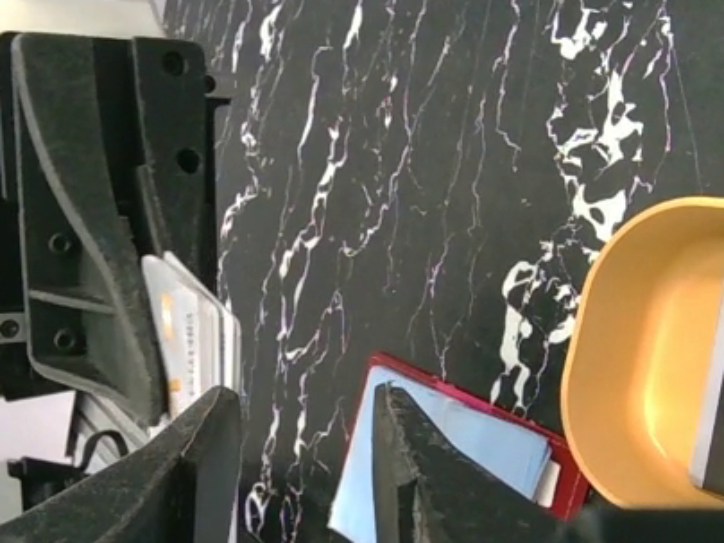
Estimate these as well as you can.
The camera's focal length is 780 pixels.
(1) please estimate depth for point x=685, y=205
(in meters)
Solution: approx. 0.239 meters
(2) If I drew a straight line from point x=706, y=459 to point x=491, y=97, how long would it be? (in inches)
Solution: approx. 8.1 inches
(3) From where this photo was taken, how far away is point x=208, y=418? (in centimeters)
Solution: approx. 11.9 centimeters
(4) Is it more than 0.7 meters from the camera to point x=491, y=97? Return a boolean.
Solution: false
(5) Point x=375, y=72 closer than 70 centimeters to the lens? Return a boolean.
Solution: true
